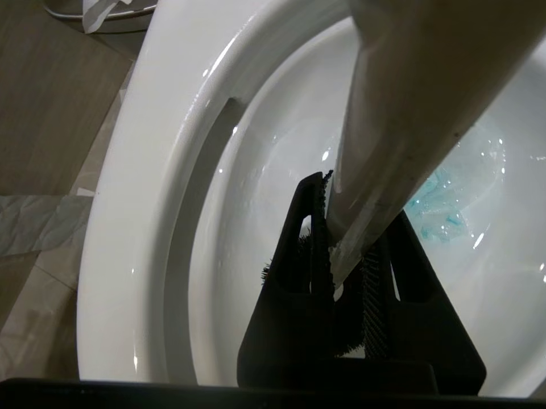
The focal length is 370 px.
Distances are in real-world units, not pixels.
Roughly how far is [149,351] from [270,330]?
0.597 ft

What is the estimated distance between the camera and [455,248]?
0.32 meters

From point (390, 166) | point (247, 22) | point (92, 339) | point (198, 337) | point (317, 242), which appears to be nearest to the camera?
point (390, 166)

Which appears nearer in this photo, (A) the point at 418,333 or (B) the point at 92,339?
(A) the point at 418,333

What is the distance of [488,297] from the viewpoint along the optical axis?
295 millimetres

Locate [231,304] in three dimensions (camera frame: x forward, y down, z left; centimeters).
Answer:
(29.9, 8.1, 3.3)

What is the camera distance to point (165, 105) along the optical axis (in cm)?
21.7

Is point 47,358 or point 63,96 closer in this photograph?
point 63,96

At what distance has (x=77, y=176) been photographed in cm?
75.2

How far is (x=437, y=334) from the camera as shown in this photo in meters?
0.07

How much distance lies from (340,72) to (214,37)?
11.6 centimetres

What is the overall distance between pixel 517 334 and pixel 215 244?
242 millimetres

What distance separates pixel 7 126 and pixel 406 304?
0.65 metres

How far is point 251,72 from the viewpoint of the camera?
230 mm

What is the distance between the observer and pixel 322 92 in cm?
29.4

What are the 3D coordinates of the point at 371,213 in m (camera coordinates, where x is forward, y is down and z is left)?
(0.076, 0.002, -0.021)

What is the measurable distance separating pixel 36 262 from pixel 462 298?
753mm

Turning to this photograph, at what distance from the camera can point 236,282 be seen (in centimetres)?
30.5

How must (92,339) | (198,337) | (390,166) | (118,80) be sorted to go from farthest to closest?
(118,80), (198,337), (92,339), (390,166)

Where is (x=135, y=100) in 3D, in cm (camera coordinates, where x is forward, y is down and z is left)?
(22.1, -6.1, 7.9)

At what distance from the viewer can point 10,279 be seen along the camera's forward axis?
0.70 metres

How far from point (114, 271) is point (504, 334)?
28.9cm

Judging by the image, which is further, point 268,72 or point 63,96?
point 63,96
